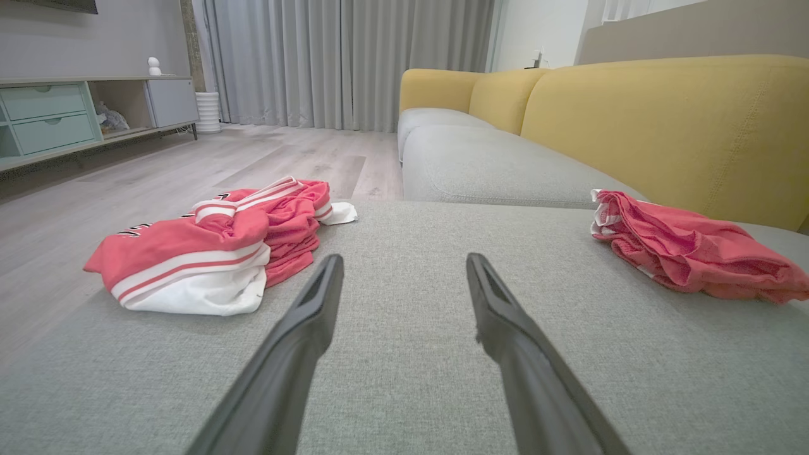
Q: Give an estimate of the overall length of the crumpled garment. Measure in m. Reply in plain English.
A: Along its longest axis, the crumpled garment measures 0.252 m.
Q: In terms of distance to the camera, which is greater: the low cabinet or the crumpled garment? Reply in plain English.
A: Of the low cabinet and the crumpled garment, the more remote from the camera is the low cabinet.
